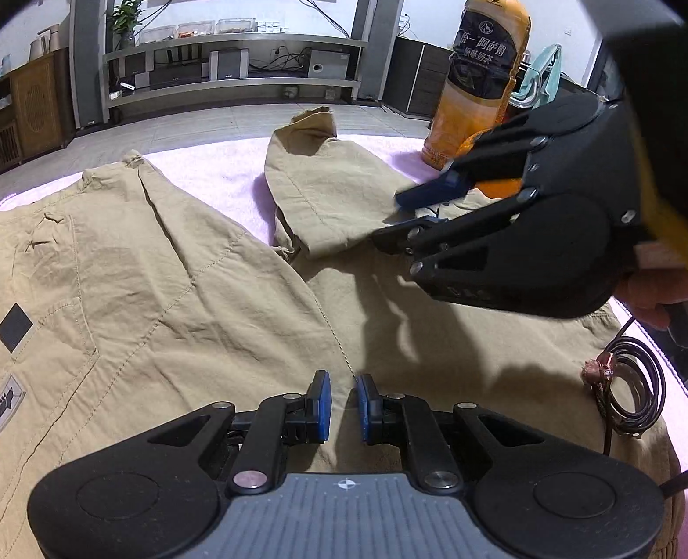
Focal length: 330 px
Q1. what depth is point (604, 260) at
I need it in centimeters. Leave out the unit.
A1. 6.4

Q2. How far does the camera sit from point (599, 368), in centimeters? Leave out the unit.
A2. 16.8

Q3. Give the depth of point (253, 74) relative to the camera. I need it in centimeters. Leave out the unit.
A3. 169.6

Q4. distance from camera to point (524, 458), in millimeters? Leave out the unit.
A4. 58

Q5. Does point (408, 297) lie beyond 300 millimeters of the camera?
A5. nope

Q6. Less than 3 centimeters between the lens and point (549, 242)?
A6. nope

